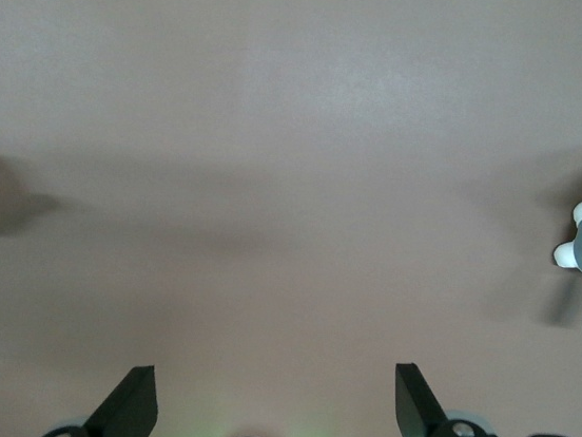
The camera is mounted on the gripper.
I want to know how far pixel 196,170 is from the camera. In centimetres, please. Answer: Around 61.6 cm.
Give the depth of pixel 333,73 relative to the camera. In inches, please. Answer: Around 23.0 in.
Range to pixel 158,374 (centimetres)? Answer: Around 69.4 cm.
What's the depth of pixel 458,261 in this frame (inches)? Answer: Around 25.4 in.
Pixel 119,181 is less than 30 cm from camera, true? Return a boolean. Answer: False
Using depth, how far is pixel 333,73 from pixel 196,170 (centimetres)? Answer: Around 24.6 cm.
